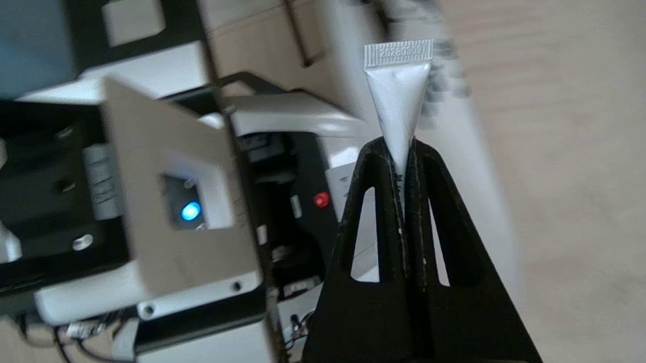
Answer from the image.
> camera to pixel (331, 151) distance pls
Report lengths in centimeters. Reply in plain English.
Pixel (331, 151) lies at roughly 84.4 cm from the camera.
> Please tell me the depth of pixel (488, 215) as seen from the camera. Report lengths in centimeters. Reply in plain English.
The distance from the camera to pixel (488, 215) is 23.1 cm.
> How long would a straight line from pixel (179, 147) to pixel (331, 151) be (centimeters)? Reply in plain English.
The estimated distance from pixel (331, 151) to pixel (179, 147) is 51.3 cm.
> In this picture, how far from the camera is pixel (538, 213) (centimeters)? Reply in plain English.
The z-distance from the camera to pixel (538, 213) is 27.7 cm.
